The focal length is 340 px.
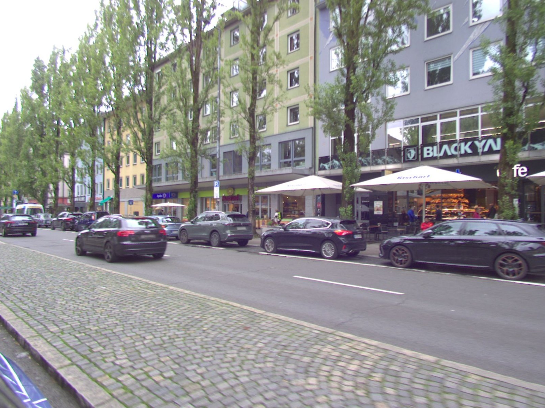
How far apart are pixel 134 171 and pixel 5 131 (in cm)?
4962

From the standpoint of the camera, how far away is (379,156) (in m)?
20.4

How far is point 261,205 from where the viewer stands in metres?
29.4

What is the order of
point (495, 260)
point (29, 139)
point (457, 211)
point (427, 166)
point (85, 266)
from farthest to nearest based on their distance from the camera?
1. point (29, 139)
2. point (457, 211)
3. point (427, 166)
4. point (85, 266)
5. point (495, 260)

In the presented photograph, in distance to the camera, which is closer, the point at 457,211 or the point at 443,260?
the point at 443,260

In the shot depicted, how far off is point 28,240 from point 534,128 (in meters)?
26.2

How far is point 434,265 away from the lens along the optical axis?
10.1 m

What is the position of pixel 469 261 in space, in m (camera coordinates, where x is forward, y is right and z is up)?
(8.54, 5.02, -1.42)

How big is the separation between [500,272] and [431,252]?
1841 millimetres

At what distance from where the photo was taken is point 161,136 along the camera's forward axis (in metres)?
41.5

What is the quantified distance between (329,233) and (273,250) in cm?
269

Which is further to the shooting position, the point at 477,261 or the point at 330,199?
the point at 330,199

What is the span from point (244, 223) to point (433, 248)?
28.9 feet

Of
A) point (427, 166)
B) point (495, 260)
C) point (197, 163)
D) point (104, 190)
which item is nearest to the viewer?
point (495, 260)

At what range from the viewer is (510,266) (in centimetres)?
797

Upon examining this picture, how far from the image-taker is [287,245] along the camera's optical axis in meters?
12.7

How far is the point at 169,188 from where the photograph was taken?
122 feet

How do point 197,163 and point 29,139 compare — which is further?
point 29,139

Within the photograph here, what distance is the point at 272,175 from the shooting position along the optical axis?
2569 centimetres

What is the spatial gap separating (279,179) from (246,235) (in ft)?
38.4

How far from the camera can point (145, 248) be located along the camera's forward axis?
9268 millimetres

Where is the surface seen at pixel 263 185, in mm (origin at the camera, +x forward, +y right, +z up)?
(28936, -747, 1567)

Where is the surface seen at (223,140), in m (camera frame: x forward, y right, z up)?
(33.10, -4.69, 6.01)
